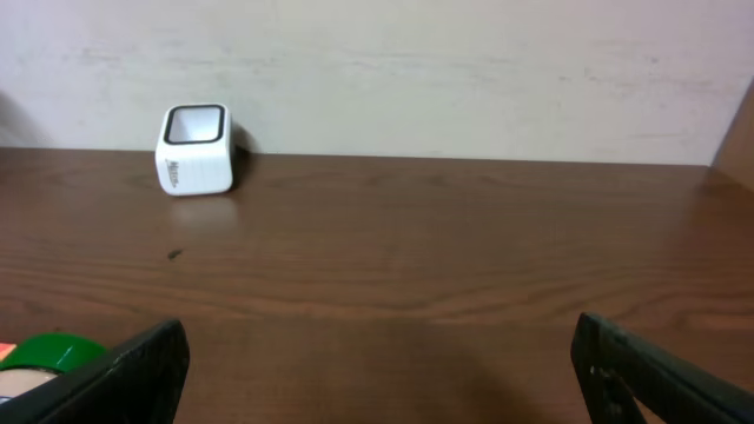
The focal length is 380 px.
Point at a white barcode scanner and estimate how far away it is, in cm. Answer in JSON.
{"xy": [194, 143], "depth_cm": 47.6}
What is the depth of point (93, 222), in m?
0.435
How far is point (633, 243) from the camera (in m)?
0.417
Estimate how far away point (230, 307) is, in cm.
32.6
